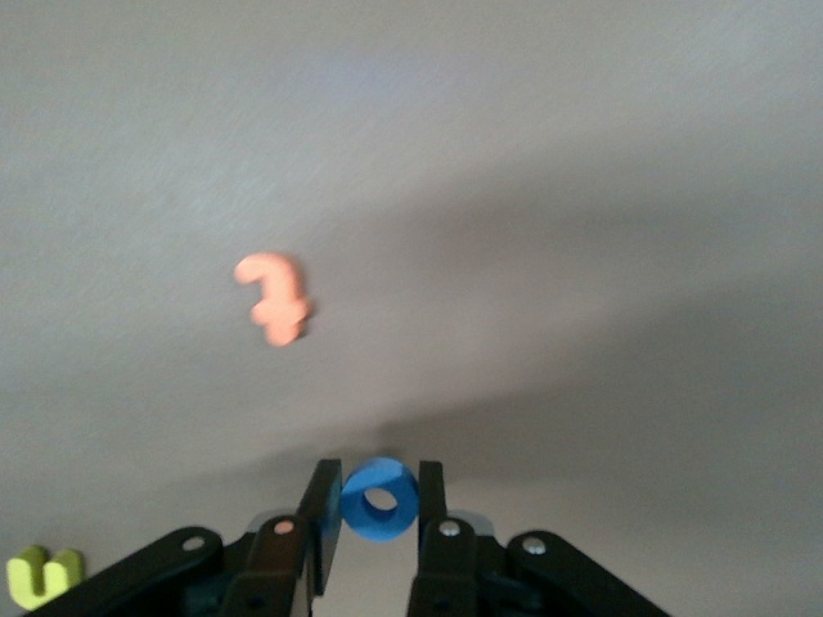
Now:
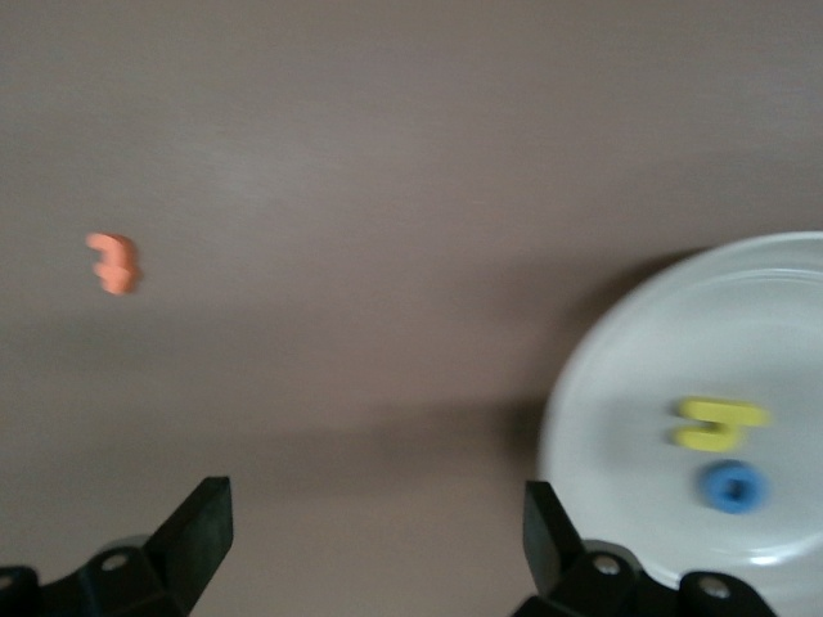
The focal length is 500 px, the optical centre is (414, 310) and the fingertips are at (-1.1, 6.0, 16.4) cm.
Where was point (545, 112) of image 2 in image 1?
out of view
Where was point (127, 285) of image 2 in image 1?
[297, 329]
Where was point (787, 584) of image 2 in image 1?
out of view
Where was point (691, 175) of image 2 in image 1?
out of view
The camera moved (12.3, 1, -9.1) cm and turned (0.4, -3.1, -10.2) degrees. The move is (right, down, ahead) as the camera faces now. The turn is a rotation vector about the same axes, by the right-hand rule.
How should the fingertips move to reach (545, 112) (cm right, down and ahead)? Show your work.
Match in image 1: out of view, so can't triangulate
Estimated depth: about 22.0 cm
Right of the camera = (x - centre x) * depth / focal length = (545 - 414) * 22.0 / 500 = 5.8 cm
Down from the camera = (y - centre y) * depth / focal length = (112 - 310) * 22.0 / 500 = -8.7 cm
From the fingertips = (right, down, depth) - fingertips = (5.8, -8.7, 22.0) - (-1.1, 6.0, 16.4) = (6.9, -14.7, 5.6) cm
Between the fingers? no
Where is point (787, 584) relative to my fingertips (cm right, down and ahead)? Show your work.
Match in image 1: out of view, so can't triangulate
Estimated depth: about 23.5 cm
Right of the camera: about 17.7 cm
Down from the camera: about 13.0 cm
From the fingertips = (right, down, depth) - fingertips = (17.7, 13.0, 23.5) - (-1.1, 6.0, 16.4) = (18.8, 7.0, 7.1) cm
Between the fingers? no
